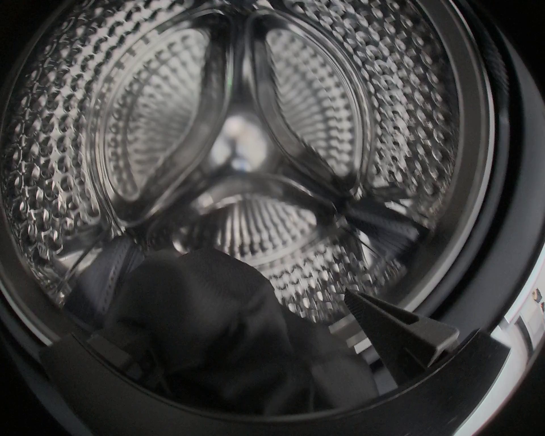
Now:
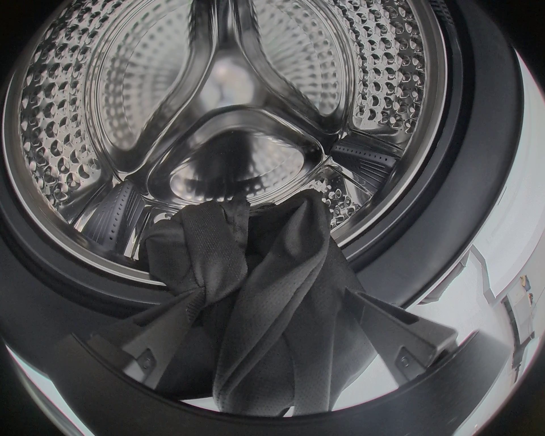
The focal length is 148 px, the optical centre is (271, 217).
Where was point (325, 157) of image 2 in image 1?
[338, 217]
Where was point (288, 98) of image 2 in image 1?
[301, 160]
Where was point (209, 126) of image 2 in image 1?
[218, 186]
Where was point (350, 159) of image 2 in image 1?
[367, 225]
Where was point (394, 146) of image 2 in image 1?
[416, 213]
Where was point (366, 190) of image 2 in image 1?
[383, 258]
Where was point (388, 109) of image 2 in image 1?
[408, 170]
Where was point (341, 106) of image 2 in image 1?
[356, 164]
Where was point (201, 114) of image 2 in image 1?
[209, 173]
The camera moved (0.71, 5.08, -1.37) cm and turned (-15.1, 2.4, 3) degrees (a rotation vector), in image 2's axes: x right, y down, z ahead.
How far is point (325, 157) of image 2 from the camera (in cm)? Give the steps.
Match in image 1: (338, 217)
Lens distortion: too large to triangulate
Depth by eye ≈ 31.6 cm
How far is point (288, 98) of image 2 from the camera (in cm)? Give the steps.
Match in image 1: (301, 160)
Lens distortion: too large to triangulate
Depth by eye ≈ 21.0 cm
